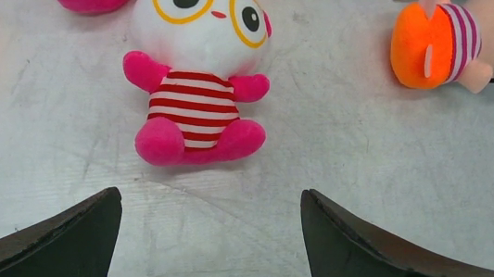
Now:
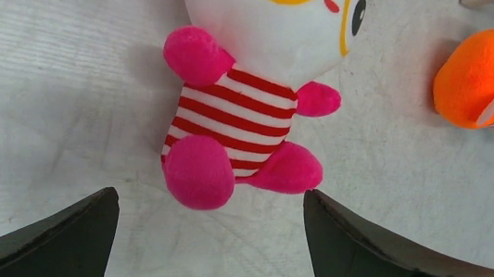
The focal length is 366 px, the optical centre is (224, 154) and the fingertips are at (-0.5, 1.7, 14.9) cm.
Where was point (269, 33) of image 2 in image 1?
[182, 42]
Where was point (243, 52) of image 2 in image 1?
[173, 60]
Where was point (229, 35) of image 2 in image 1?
[163, 54]
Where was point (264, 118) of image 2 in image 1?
[199, 97]
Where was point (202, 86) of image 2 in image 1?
[155, 90]
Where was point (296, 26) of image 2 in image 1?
[197, 32]
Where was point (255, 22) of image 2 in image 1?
[172, 39]
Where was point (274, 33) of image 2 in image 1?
[185, 40]
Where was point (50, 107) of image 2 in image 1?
[78, 136]
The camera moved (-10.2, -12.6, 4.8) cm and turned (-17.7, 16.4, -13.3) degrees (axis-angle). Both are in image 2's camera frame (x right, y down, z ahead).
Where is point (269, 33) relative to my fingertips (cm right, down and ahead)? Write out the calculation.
In image 1: (182, 42)
Lens distortion: small
With the camera's turn undone = (182, 42) rotated by (17.7, -16.4, 13.3) degrees = (102, -137)
Disparity in y = -137 - 33 = -170 px
Pixels from centre = -137 - 154 = -291 px
Depth = (focal length * move down - pixels from centre * move ahead) / disparity = (366 * (-12.6) - (-291) * 4.8) / (-170) = (-4611.6 - (-1396.8)) / (-170) = -3214.8 / (-170) = 18.9 cm
Right of the camera = (x - centre x) * depth / focal length = (269 - 224) * 18.9 / 366 = 2.3 cm
Down from the camera = (y - centre y) * depth / focal length = (33 - 154) * 18.9 / 366 = -6.2 cm
Offset = (right, down, depth) - fingertips = (2.3, -6.2, 18.9) - (-0.5, 1.7, 14.9) = (2.8, -7.9, 4.0) cm
Between the fingers? no
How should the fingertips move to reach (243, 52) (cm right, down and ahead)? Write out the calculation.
In image 1: (173, 60)
Lens distortion: small
With the camera's turn undone = (173, 60) rotated by (17.7, -16.4, 13.3) degrees = (86, -117)
Disparity in y = -117 - 52 = -169 px
Pixels from centre = -117 - 154 = -271 px
Depth = (focal length * move down - pixels from centre * move ahead) / disparity = (366 * (-12.6) - (-271) * 4.8) / (-169) = (-4611.6 - (-1300.8)) / (-169) = -3310.8 / (-169) = 19.6 cm
Right of the camera = (x - centre x) * depth / focal length = (243 - 224) * 19.6 / 366 = 1.0 cm
Down from the camera = (y - centre y) * depth / focal length = (52 - 154) * 19.6 / 366 = -5.5 cm
Offset = (right, down, depth) - fingertips = (1.0, -5.5, 19.6) - (-0.5, 1.7, 14.9) = (1.5, -7.2, 4.7) cm
Between the fingers? no
